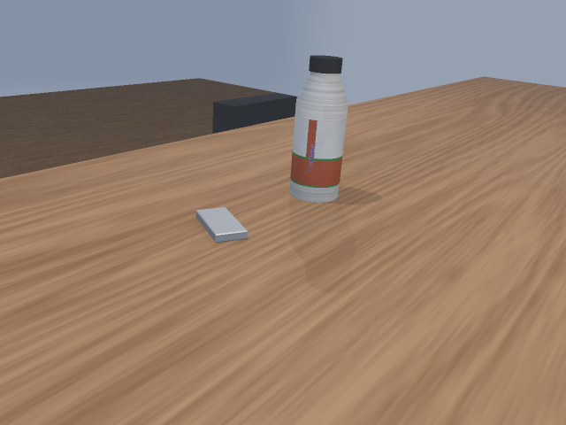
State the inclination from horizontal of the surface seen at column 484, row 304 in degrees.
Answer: 0 degrees
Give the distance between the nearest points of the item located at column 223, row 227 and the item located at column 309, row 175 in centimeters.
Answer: 8.2 centimeters
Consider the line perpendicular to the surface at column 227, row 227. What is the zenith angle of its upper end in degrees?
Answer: 0 degrees
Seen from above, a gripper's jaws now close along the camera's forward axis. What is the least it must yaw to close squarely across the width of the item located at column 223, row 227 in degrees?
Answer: 65 degrees
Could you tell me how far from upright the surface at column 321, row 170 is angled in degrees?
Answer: 0 degrees
